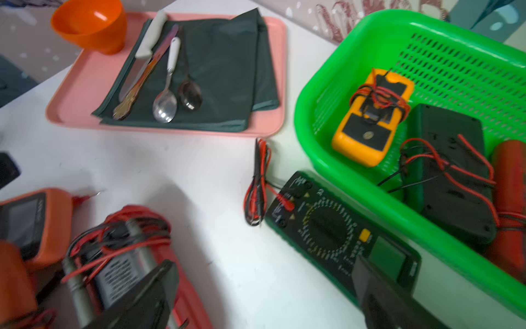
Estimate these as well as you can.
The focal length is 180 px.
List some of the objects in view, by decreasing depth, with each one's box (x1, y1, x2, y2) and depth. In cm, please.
orange bowl: [51, 0, 127, 55]; 33.9 cm
white handled knife: [118, 10, 167, 102]; 33.1 cm
dark green cloth napkin: [92, 9, 279, 132]; 33.1 cm
pink tray: [46, 12, 287, 137]; 32.7 cm
metal spoon: [178, 27, 203, 111]; 30.2 cm
metal spoon: [153, 37, 181, 123]; 29.0 cm
green plastic basket: [295, 10, 526, 319]; 25.6 cm
orange multimeter: [331, 69, 414, 167]; 24.3 cm
black digital multimeter: [265, 172, 421, 305]; 21.2 cm

